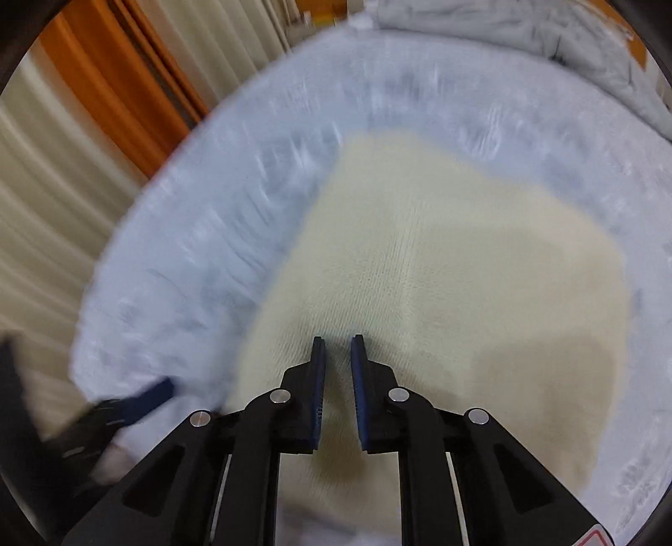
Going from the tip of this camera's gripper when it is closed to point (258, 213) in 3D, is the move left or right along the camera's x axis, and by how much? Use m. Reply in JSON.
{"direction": "left", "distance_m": 0.090}

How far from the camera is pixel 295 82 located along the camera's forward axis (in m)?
0.452

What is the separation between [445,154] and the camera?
25.7 centimetres

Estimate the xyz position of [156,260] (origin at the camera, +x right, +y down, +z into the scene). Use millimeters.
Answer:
(-251, -32, 298)

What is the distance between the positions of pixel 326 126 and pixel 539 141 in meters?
0.308

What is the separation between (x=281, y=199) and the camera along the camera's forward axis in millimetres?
277

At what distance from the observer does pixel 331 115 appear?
33.9cm

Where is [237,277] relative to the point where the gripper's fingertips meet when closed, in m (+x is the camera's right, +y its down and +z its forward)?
(-0.100, -0.043, 0.116)

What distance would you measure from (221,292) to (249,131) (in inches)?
12.04

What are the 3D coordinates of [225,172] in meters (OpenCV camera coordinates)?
(-0.165, -0.162, 0.335)

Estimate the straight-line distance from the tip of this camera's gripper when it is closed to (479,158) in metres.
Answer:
0.266

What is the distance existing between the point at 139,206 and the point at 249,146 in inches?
10.26

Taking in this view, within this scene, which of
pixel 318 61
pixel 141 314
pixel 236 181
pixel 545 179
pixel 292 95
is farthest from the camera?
pixel 318 61

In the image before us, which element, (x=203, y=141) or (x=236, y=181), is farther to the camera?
(x=203, y=141)

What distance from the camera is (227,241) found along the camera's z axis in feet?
0.887

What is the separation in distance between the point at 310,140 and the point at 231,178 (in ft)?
0.397

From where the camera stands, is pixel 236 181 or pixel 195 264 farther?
pixel 236 181

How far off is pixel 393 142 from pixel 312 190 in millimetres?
118

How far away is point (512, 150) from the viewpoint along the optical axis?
24.0 centimetres

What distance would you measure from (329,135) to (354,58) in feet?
1.287

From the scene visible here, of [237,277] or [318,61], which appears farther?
[318,61]

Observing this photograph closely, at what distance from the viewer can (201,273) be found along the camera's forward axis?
262mm

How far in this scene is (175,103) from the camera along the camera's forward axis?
0.676m

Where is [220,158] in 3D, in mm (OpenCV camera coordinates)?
(-192, -202, 361)

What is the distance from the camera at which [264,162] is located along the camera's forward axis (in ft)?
1.047

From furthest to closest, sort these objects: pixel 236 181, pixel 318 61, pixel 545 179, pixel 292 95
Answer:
pixel 318 61
pixel 292 95
pixel 236 181
pixel 545 179
